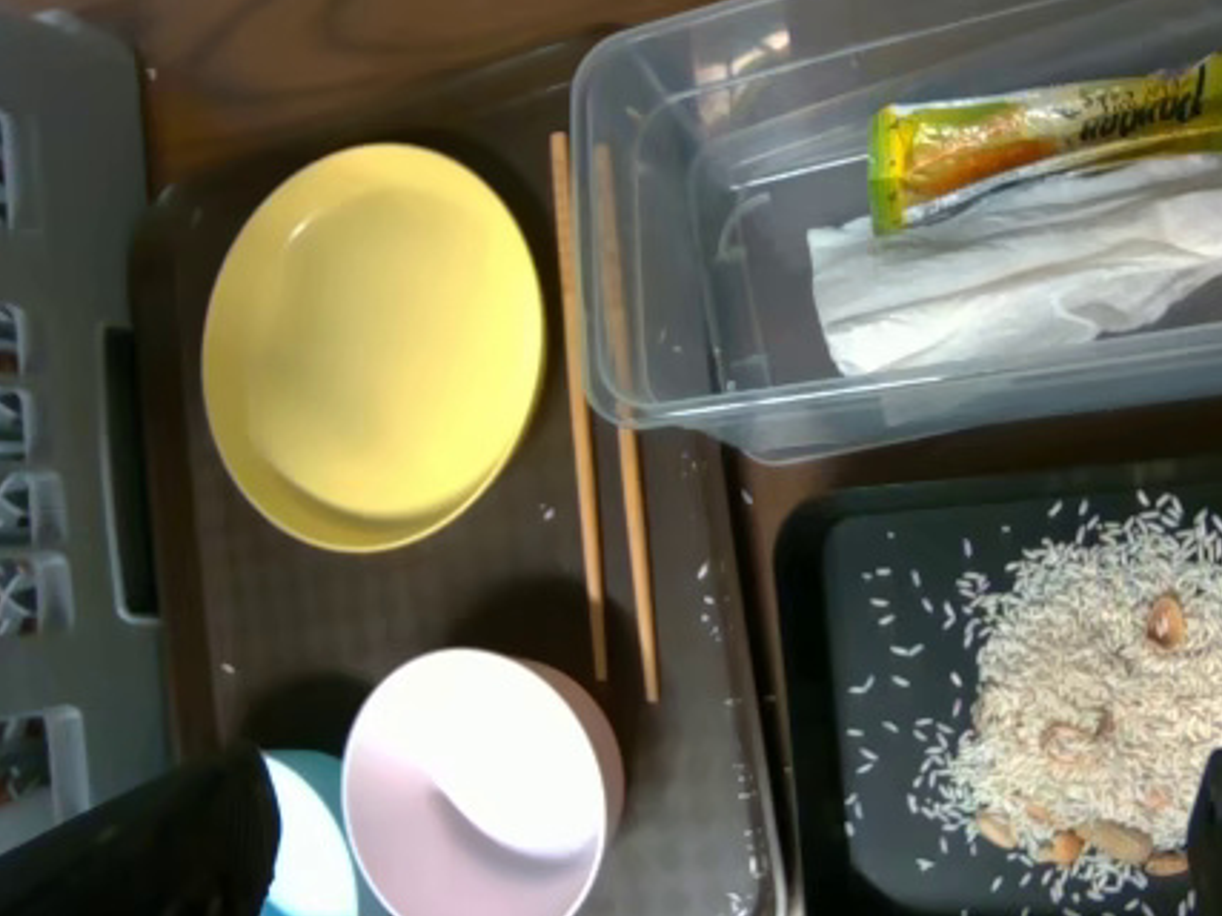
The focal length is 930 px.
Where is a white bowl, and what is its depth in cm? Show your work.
Location: (485, 754)
Opposite edges: (344, 770), (608, 836)
Apparent size = √((608 - 344)² + (836 - 770)²) = 272 px
Physical size ≈ 10.8 cm
Distance = focal length · physical size / apparent size = 930 · 10.8 / 272 = 36.9 cm
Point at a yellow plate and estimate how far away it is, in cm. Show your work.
Location: (376, 316)
Opposite edges: (373, 147), (373, 551)
Apparent size = 551 - 147 = 404 px
Physical size ≈ 18.5 cm
Distance = focal length · physical size / apparent size = 930 · 18.5 / 404 = 42.6 cm
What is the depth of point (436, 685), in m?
0.364
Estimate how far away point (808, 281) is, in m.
0.372
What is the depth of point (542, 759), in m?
0.386
